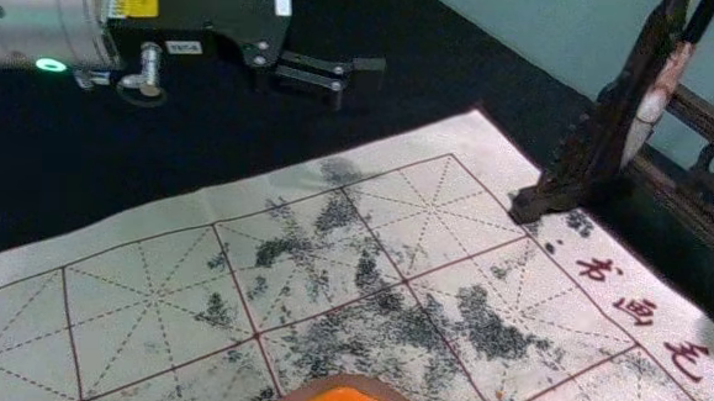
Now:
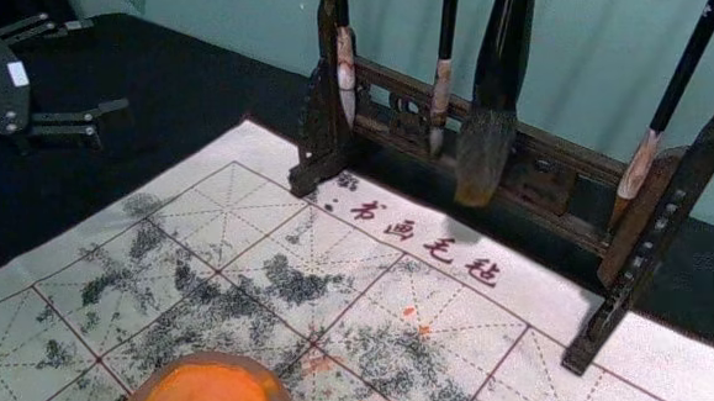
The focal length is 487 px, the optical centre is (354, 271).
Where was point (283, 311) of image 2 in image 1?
[469, 360]
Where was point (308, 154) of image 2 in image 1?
[550, 179]
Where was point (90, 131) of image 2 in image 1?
[336, 87]
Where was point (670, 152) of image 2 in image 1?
out of view
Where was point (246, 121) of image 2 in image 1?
[475, 111]
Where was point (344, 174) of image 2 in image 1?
[577, 212]
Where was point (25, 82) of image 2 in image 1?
[287, 12]
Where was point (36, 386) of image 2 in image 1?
[189, 339]
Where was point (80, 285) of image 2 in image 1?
[258, 241]
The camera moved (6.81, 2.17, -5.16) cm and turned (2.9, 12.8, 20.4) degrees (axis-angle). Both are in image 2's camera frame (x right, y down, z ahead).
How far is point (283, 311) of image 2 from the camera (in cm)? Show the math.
Match in image 1: (469, 360)
Lens distortion: small
Corrected for the turn = (469, 360) rotated by (-2.9, -12.8, -20.4) degrees = (388, 356)
Shift in x = 388 - 283 = 105 px
Pixels from centre = 388 - 354 = 34 px
Depth = (focal length * move right - pixels from centre * move ahead) / shift = (487 * 6.81 - 34 * (-5.16)) / 105 = (3316.47 - (-175.44)) / 105 = 3491.91 / 105 = 33.3 cm
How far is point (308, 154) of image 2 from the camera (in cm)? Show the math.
Match in image 1: (550, 179)
Lens distortion: small
Corrected for the turn = (550, 179) rotated by (-2.9, -12.8, -20.4) degrees = (397, 168)
Shift in x = 397 - 308 = 89 px
Pixels from centre = 397 - 354 = 43 px
Depth = (focal length * move right - pixels from centre * move ahead) / shift = (487 * 6.81 - 43 * (-5.16)) / 89 = (3316.47 - (-221.88)) / 89 = 3538.35 / 89 = 39.8 cm
